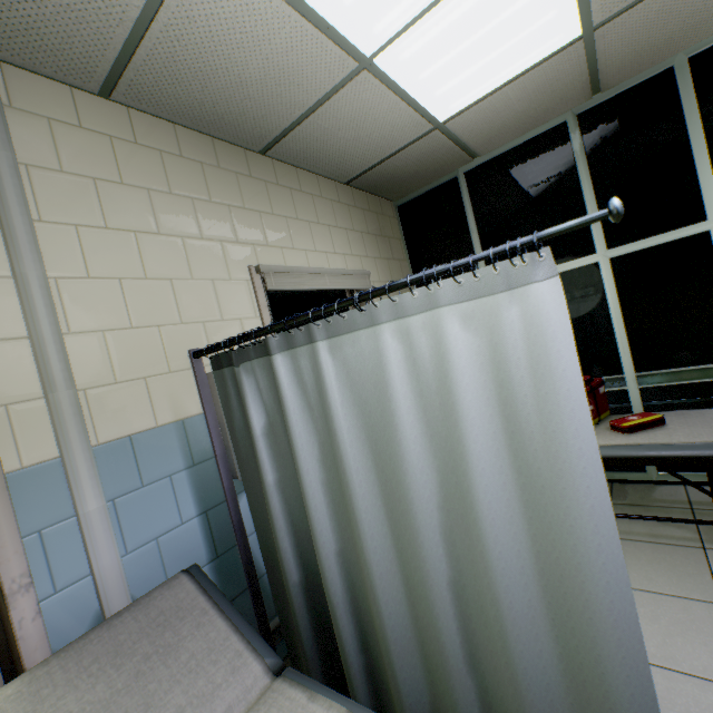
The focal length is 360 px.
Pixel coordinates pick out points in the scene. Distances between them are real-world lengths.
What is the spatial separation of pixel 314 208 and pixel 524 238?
2512 mm

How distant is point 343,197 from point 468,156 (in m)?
1.28

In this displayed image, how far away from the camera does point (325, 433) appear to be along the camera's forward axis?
128 centimetres

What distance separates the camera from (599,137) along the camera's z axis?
2.98 metres

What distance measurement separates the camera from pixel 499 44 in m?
2.10

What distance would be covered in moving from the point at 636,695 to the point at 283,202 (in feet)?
9.84

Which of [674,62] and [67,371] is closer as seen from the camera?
[67,371]

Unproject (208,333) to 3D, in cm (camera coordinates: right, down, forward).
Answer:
(-85, -13, 206)

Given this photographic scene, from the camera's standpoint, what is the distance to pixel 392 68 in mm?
2090

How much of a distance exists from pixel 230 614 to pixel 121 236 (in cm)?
179

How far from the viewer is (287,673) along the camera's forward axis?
1.22 m

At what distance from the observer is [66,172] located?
5.41 ft

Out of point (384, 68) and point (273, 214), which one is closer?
point (384, 68)

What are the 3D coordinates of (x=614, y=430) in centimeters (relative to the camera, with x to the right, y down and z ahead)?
(184, 53, 254)

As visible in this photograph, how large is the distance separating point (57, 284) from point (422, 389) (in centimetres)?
163

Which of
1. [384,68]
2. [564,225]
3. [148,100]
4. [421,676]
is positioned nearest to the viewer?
[564,225]

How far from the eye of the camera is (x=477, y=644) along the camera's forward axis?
42.4 inches

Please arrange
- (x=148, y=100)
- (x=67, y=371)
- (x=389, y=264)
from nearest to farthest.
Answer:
1. (x=67, y=371)
2. (x=148, y=100)
3. (x=389, y=264)

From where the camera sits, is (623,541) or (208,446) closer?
(208,446)

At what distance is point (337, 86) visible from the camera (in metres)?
2.14

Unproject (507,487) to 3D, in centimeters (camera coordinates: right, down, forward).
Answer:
(40, 35, 95)

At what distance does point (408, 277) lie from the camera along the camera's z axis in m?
0.97

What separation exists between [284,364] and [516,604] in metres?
1.02
